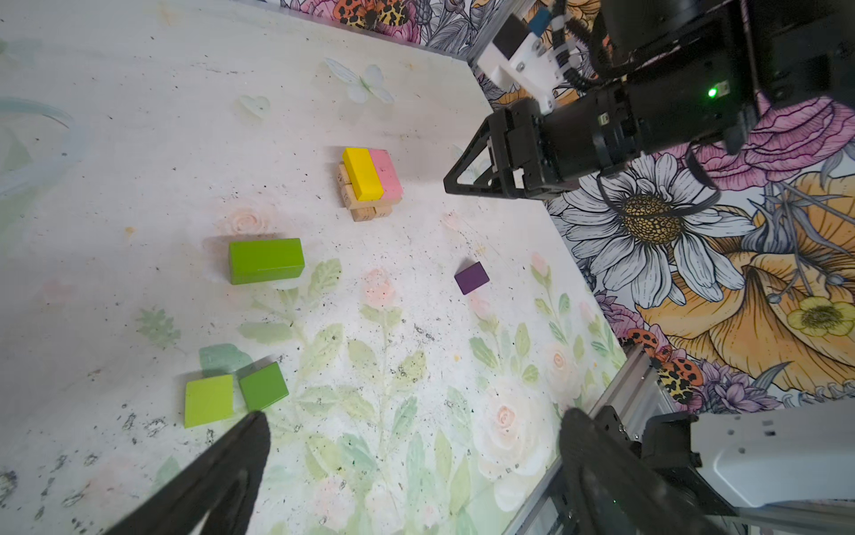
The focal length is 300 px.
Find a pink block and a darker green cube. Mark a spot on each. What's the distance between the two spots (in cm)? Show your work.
Pink block: pixel (393, 192), depth ≈ 37.1 cm
Darker green cube: pixel (262, 387), depth ≈ 24.8 cm
Gap in the image plane ≈ 20.1 cm
Depth gap = 37.1 - 24.8 = 12.3 cm
Straight-line distance = sqrt(gap in the image plane^2 + depth gap^2) = sqrt(20.1^2 + 12.3^2) = 23.6 cm
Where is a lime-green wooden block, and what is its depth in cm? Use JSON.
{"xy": [262, 261], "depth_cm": 27.2}
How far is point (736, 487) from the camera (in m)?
0.293
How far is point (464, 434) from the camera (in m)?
0.343
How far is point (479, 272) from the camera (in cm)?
42.0
